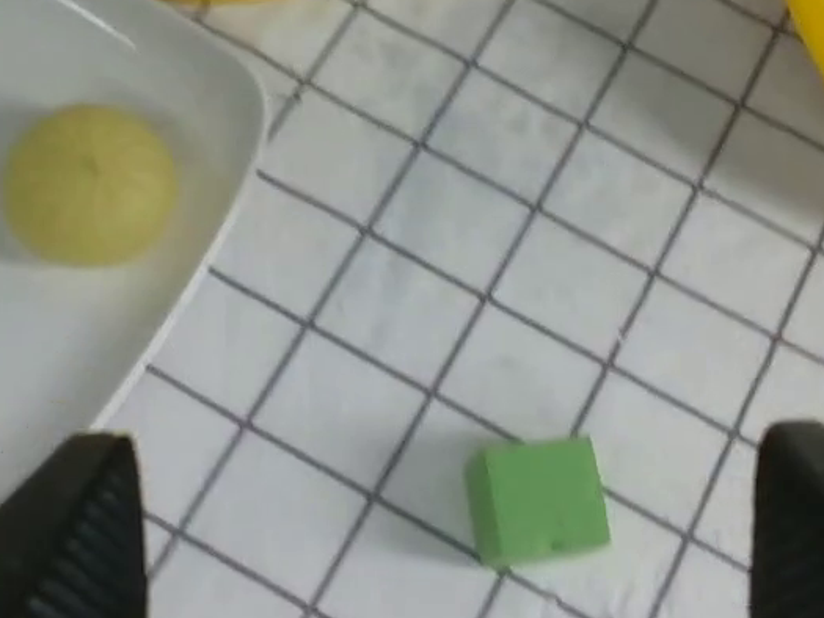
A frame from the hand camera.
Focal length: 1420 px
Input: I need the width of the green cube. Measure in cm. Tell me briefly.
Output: Around 4.1 centimetres, I'd say.
